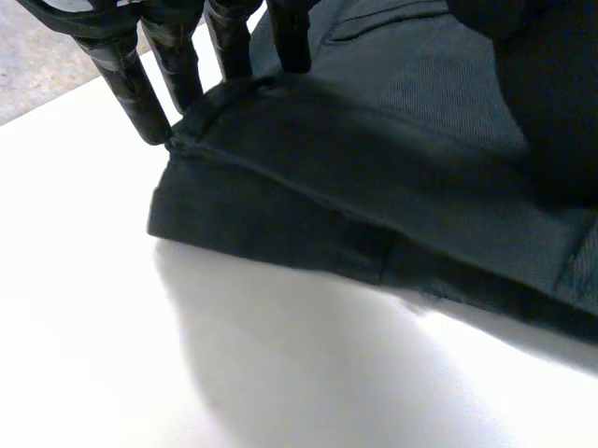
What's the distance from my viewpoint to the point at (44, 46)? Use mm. 487 millimetres
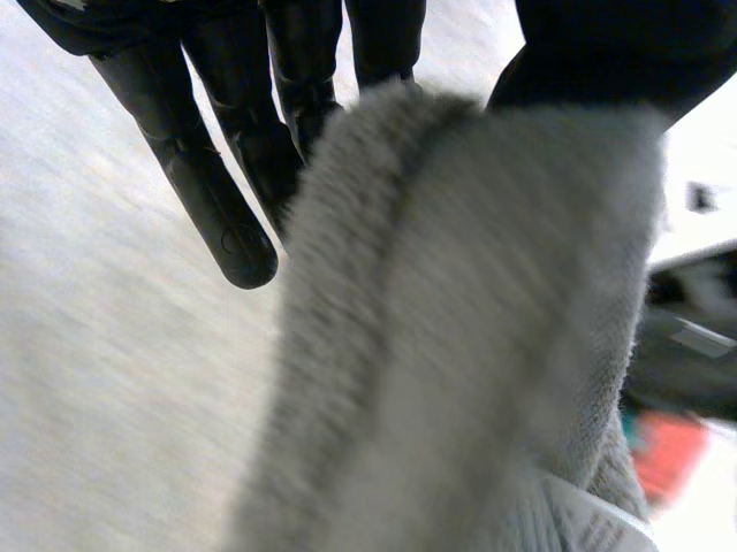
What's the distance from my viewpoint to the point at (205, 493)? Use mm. 596 millimetres
